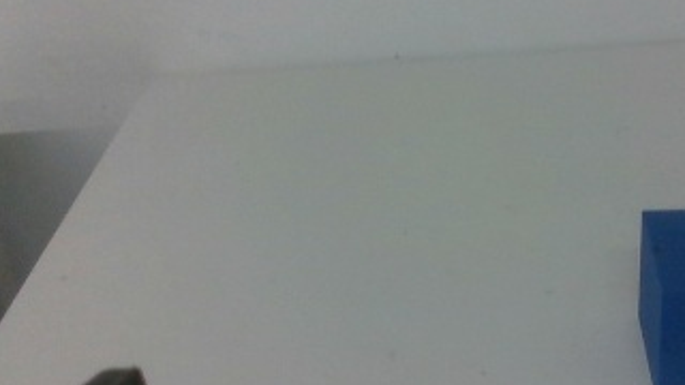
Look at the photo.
closer to camera (pixel column 602, row 165 vs pixel column 499, row 88)	Pixel column 602, row 165
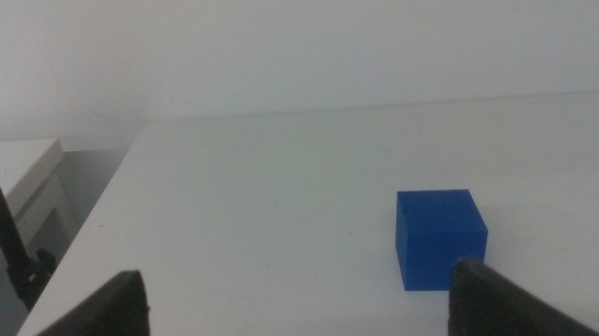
closer to camera (pixel column 240, row 42 vs pixel column 192, row 322)	Pixel column 192, row 322
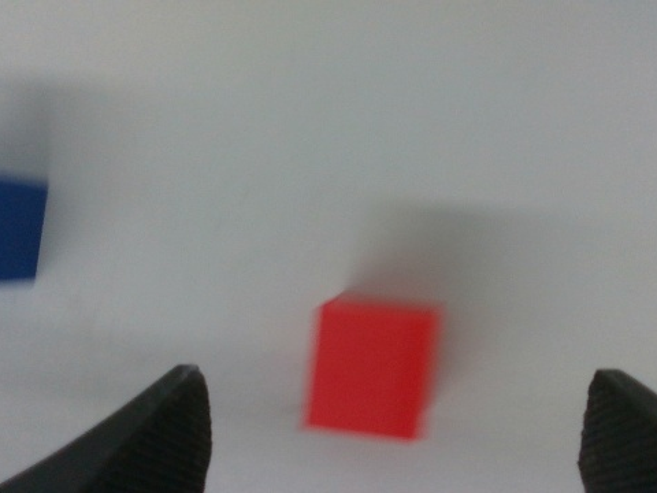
closer to camera (pixel column 591, row 263 vs pixel column 196, row 471)	Pixel column 196, row 471
